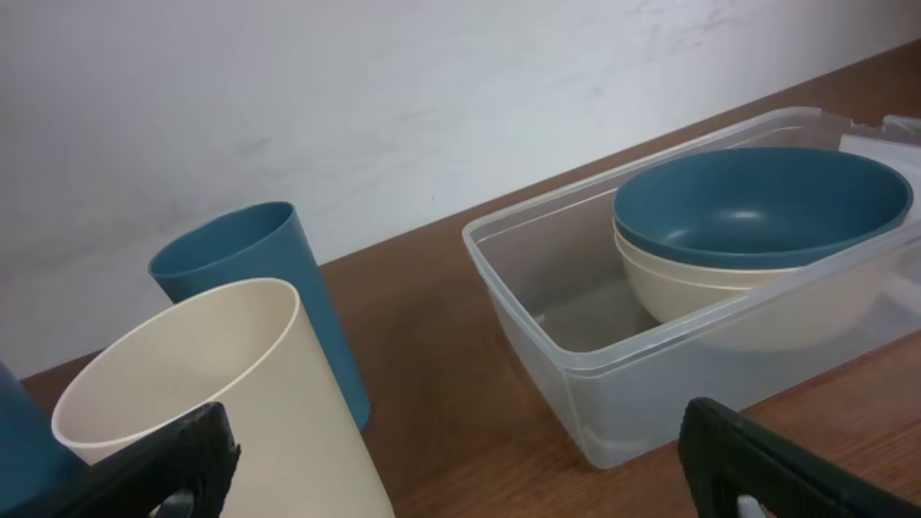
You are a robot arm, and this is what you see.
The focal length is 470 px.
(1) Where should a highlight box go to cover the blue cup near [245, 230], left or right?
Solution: left
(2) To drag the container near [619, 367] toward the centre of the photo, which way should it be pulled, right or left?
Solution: left
